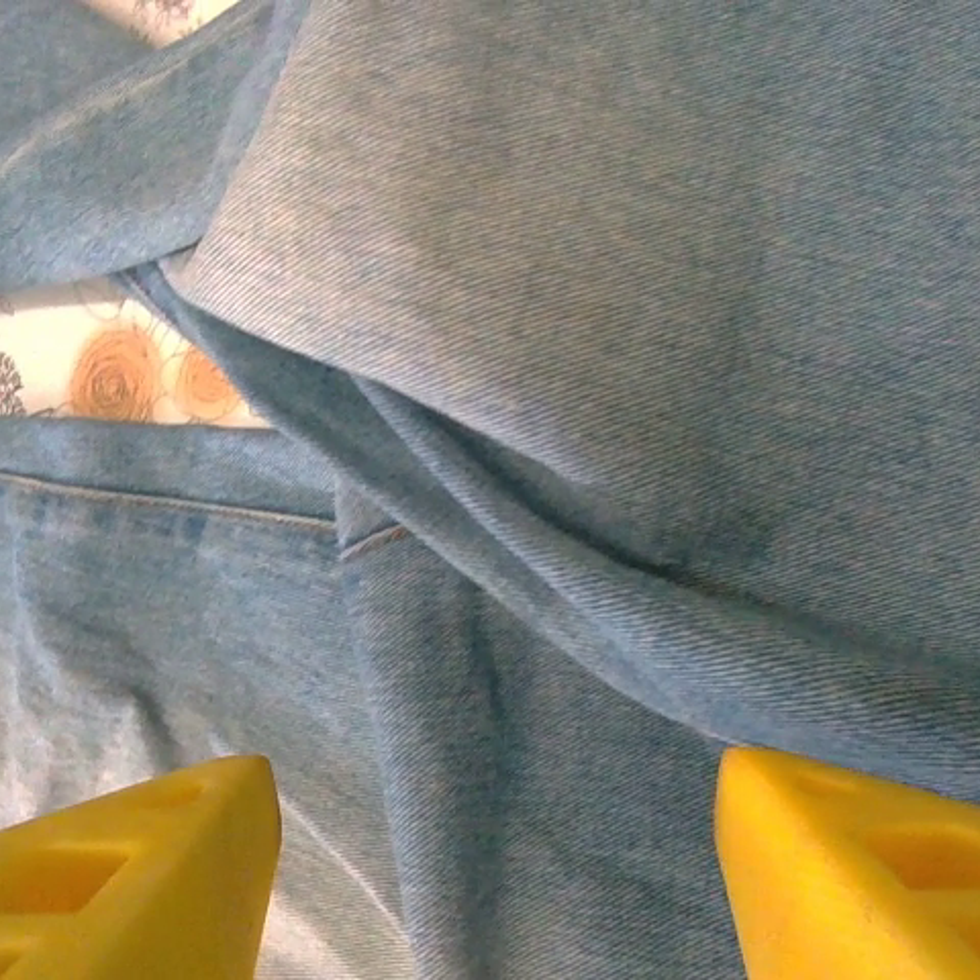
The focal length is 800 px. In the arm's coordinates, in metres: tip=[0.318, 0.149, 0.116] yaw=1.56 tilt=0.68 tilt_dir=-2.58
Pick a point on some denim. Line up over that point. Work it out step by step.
Denim: at (529, 484)
Where the gripper would land: (650, 696)
Offset right in the picture ≈ -0.020 m
Offset up in the picture ≈ 0.045 m
Picture right, in the arm's axes = (cos(yaw), sin(yaw)) = (cos(1.56), sin(1.56)) = (0.011, 1.000)
Picture up, in the arm's axes = (-sin(yaw), cos(yaw)) = (-1.000, 0.011)
Move = offset right × picture right + offset up × picture up = -0.020 × (0.011, 1.000) + 0.045 × (-1.000, 0.011) = (-0.045, -0.020) m
Goal = tip + move = (0.318, 0.149) + (-0.045, -0.020) = (0.273, 0.129) m
Distance to move = √((-0.045)² + (-0.020)²) = 0.049 m
Lined up already (within 0.02 m)? 0.049 ≥ 0.02, so no
